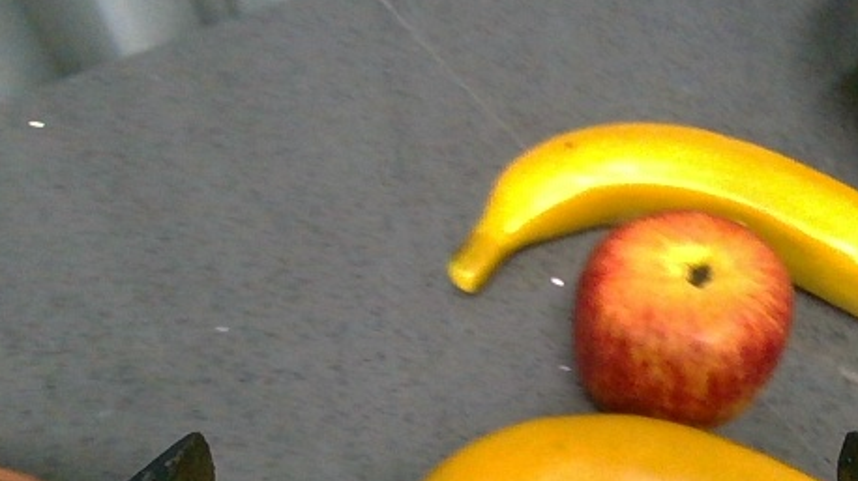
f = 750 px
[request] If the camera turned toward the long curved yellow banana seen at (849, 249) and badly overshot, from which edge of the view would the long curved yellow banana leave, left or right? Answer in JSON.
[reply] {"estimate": "left"}
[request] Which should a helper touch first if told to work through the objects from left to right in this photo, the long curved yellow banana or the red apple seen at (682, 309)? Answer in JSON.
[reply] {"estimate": "the red apple"}
